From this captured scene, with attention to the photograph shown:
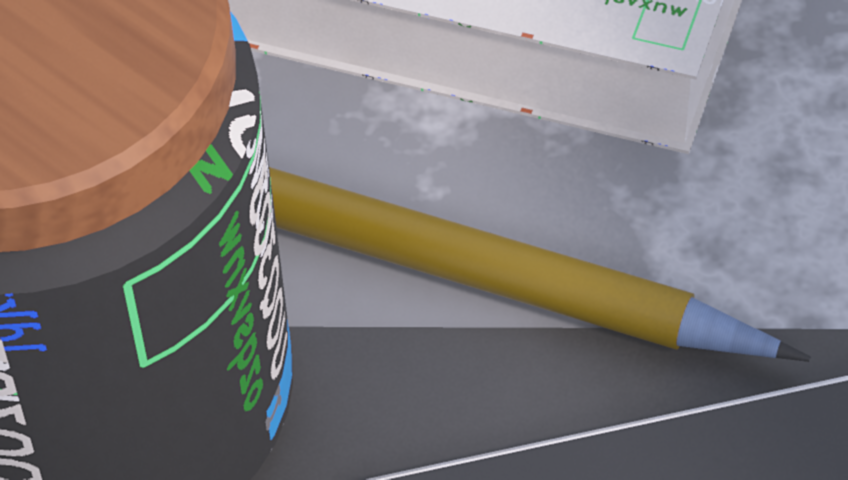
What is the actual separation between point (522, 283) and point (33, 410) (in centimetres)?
11.6

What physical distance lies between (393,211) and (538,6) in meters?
0.056

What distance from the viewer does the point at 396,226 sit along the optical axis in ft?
1.616

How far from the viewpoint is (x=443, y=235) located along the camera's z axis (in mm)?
491

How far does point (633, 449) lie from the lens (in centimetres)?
46.2

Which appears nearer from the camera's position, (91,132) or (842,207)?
(91,132)

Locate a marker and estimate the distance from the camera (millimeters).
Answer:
(513, 269), 486 millimeters

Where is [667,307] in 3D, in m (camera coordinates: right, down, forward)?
(0.049, 0.014, 0.478)

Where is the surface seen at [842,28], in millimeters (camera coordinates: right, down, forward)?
(94, -48, 539)

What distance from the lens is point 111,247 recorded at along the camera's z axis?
388 mm

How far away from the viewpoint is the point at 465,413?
478mm

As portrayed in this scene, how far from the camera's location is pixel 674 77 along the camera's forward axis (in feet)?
1.651

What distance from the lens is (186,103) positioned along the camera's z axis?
0.384m

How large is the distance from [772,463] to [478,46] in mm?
116

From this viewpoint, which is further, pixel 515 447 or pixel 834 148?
pixel 834 148

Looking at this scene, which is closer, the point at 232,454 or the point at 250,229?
the point at 250,229

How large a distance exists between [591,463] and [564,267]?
0.147 feet

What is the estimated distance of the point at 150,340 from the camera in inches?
16.02
